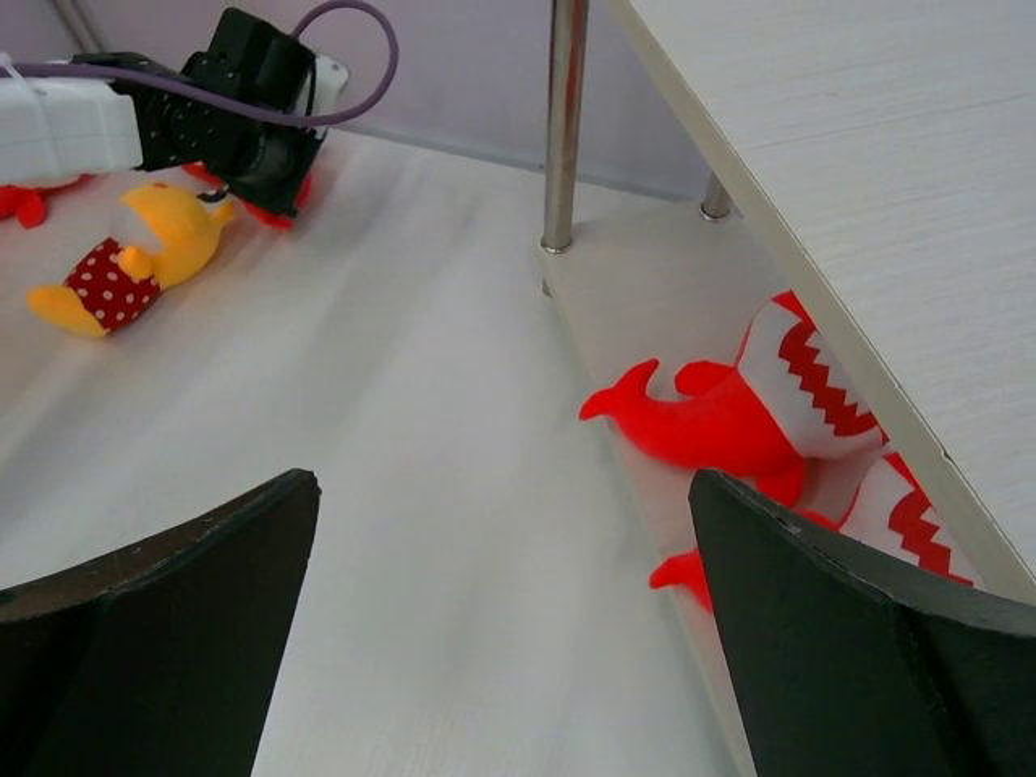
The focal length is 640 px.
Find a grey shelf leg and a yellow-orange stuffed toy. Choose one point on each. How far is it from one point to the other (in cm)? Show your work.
Grey shelf leg: at (559, 201), depth ≈ 54.3 cm
Yellow-orange stuffed toy: at (167, 227), depth ≈ 59.7 cm
Gap in the image plane ≈ 36.8 cm
Depth gap = 59.7 − 54.3 = 5.4 cm
Distance = √(gap in the image plane² + depth gap²) = √(36.8² + 5.4²) = 37.2 cm
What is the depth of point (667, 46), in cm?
26.3
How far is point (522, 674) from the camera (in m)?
0.45
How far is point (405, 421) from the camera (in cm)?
56.6
